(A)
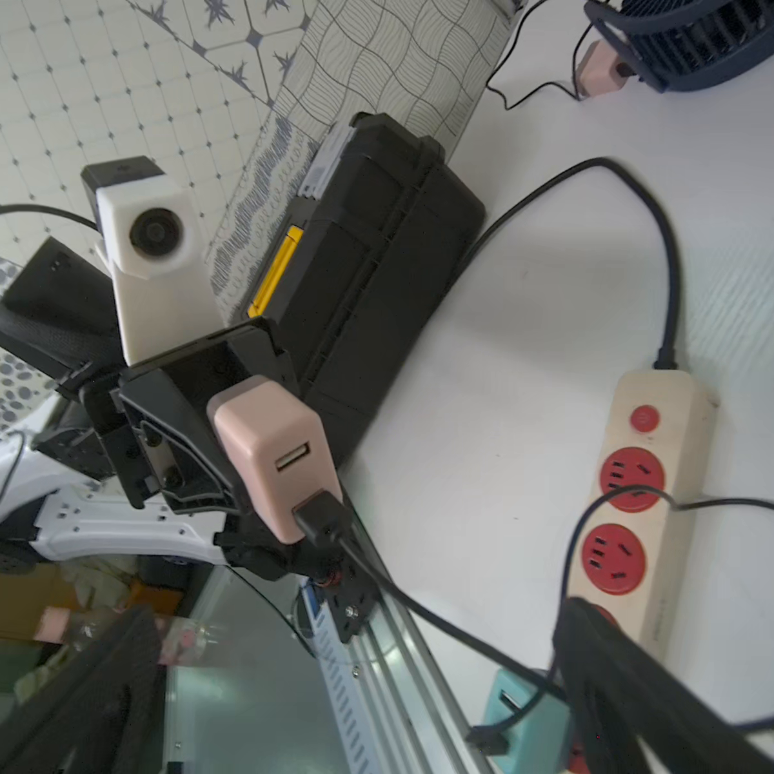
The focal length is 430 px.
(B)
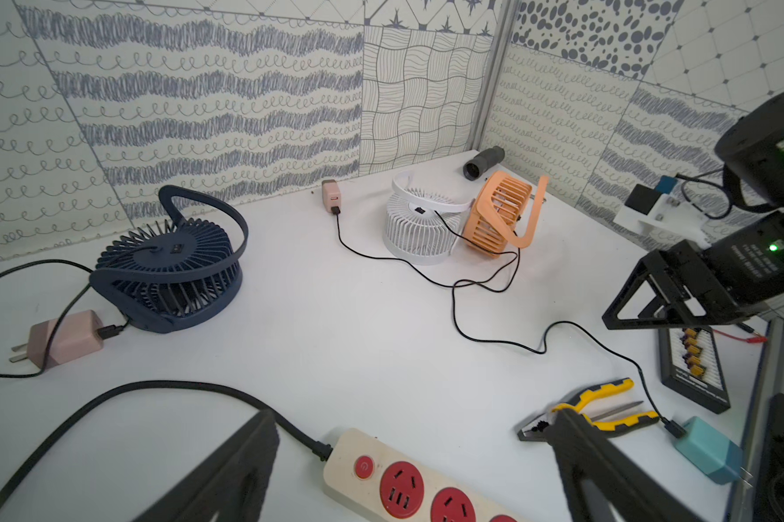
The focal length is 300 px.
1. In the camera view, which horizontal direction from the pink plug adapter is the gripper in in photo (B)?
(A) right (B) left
(A)
